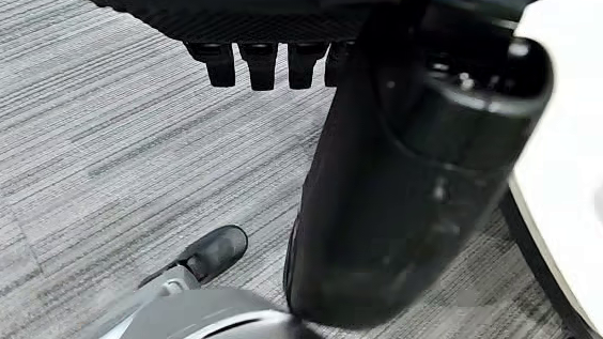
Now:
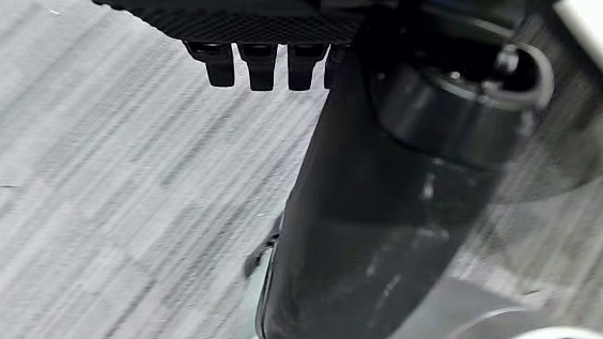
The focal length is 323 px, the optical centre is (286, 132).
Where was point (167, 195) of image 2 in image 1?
[91, 185]
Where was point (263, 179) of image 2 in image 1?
[195, 202]
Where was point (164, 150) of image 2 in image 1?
[107, 139]
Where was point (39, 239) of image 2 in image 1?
out of view
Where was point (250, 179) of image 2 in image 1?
[182, 197]
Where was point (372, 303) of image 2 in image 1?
on the gripper
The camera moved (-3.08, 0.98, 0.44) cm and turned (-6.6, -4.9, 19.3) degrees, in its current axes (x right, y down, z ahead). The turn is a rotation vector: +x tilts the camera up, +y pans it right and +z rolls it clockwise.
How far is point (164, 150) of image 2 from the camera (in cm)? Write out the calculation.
Match in image 1: (107, 139)
Lens distortion: small
Without the rotation = (107, 139) rotated by (6.6, 4.9, -19.3) degrees = (148, 155)
Parallax in x = 148 - 164 = -16 px
Pixels from centre = 148 - 286 = -138 px
Depth = (focal length * move right - pixels from centre * move ahead) / parallax = (323 * (-3.08) - (-138) * 0.44) / (-16) = (-994.84 - (-60.72)) / (-16) = -934.12 / (-16) = 58.4 cm
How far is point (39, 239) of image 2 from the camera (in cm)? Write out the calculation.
Match in image 1: out of view, so can't triangulate
Estimated depth: about 55.3 cm
